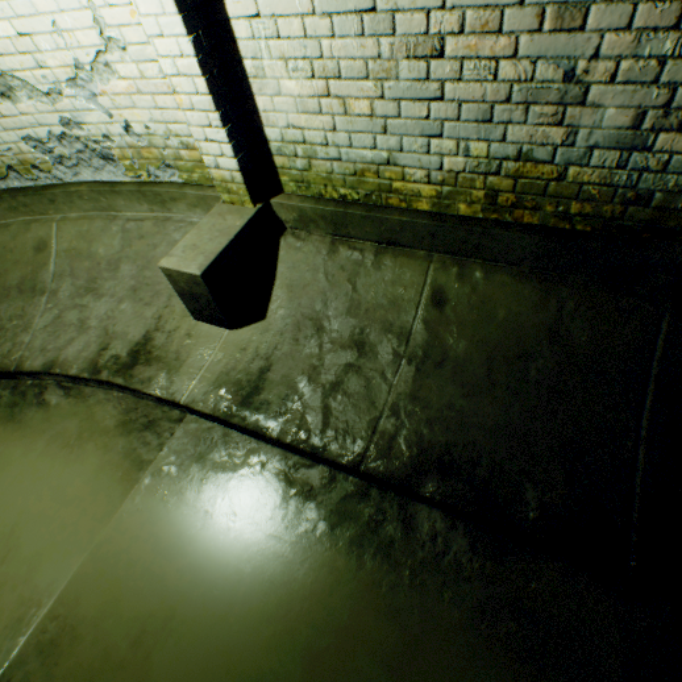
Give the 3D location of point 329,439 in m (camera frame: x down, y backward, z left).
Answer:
(0.55, -2.38, 0.06)

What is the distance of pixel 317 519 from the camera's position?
88.4 inches

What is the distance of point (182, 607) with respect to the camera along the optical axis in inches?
82.6

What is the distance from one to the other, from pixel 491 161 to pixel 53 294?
11.4 ft

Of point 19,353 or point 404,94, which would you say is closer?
point 404,94

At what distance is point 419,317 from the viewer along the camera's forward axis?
2583mm

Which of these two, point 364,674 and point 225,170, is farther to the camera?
point 225,170

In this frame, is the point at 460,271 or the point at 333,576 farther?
the point at 460,271

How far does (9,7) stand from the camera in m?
2.57

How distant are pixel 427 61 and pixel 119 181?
269cm

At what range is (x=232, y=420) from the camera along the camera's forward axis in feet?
8.43

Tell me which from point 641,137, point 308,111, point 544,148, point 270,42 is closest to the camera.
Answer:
point 641,137

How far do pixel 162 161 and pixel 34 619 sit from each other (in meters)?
2.94

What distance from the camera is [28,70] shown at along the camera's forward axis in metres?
2.89

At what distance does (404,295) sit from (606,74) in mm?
1426

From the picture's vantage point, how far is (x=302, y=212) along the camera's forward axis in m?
2.89

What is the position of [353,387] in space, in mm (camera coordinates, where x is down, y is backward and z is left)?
(279, -2527, -81)

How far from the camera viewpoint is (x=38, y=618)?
2186mm

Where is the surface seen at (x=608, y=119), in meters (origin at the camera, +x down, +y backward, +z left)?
(-0.97, -1.80, -1.17)

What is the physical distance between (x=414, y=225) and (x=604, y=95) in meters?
1.11

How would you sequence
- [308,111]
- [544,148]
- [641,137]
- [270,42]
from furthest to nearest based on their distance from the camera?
[308,111], [270,42], [544,148], [641,137]

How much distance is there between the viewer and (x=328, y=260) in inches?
113

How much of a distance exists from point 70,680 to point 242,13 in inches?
130
